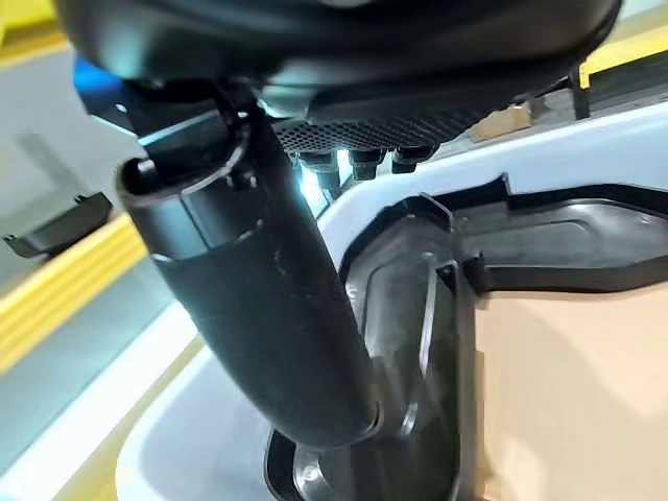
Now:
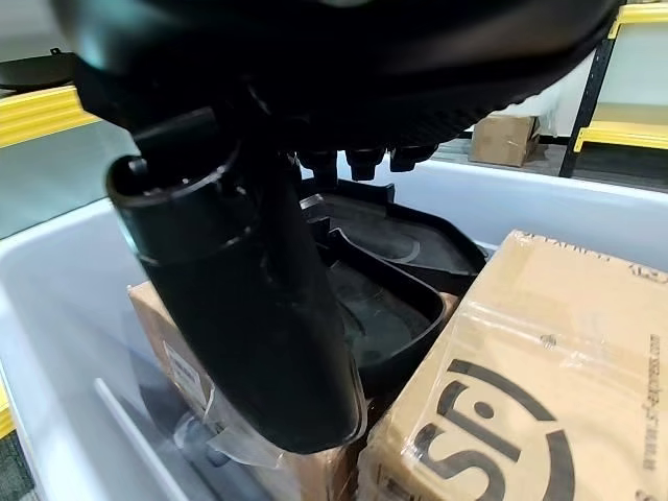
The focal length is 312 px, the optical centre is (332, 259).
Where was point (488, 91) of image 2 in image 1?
on the gripper
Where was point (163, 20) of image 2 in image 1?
on the gripper
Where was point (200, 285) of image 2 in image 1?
on the gripper
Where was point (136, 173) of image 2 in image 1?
on the gripper
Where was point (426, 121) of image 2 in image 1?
on the gripper
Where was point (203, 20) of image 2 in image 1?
on the gripper
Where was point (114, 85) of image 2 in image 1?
on the gripper
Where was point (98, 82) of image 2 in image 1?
on the gripper
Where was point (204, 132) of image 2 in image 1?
on the gripper
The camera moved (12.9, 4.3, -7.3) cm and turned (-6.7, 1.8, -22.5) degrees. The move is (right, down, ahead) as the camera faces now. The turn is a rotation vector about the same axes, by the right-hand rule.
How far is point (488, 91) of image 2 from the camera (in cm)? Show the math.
Same point in image 1: it moves with the camera, so can't triangulate
Depth ≈ 5.0 cm
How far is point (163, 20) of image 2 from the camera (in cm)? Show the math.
Same point in image 1: it moves with the camera, so can't triangulate
Depth ≈ 4.2 cm
